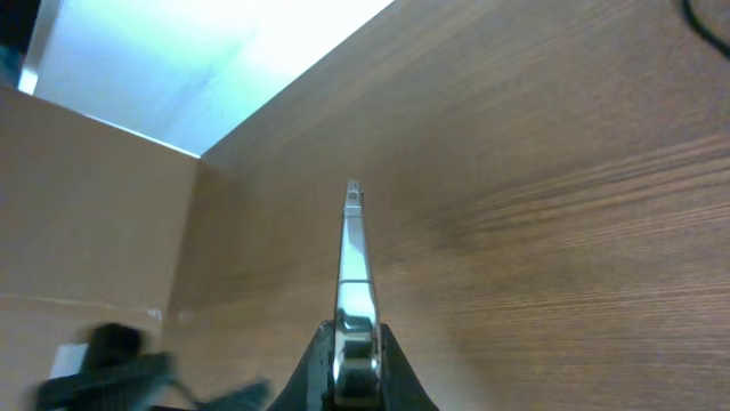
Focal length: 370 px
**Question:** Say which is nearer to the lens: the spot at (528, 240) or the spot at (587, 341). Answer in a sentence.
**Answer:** The nearer one is the spot at (587, 341).

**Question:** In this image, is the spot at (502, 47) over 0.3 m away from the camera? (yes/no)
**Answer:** Yes

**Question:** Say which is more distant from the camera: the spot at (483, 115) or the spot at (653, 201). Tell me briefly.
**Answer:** Looks like the spot at (483, 115).

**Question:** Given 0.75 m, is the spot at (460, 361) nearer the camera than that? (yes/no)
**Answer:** Yes

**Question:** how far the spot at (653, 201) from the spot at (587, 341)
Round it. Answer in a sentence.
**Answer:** It's about 0.11 m.

